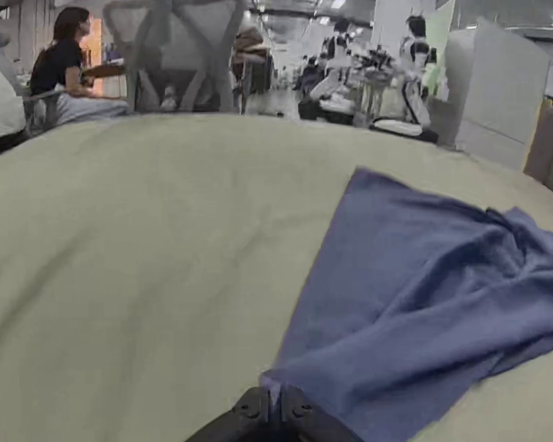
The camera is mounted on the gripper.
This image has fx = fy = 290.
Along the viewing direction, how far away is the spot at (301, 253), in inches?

9.7 in

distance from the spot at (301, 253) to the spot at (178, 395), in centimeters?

15.7 cm

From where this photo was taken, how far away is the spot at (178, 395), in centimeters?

12.2 cm

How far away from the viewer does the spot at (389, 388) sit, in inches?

5.2 in

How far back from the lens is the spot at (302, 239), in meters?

0.269 m

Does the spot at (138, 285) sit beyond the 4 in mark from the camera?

yes

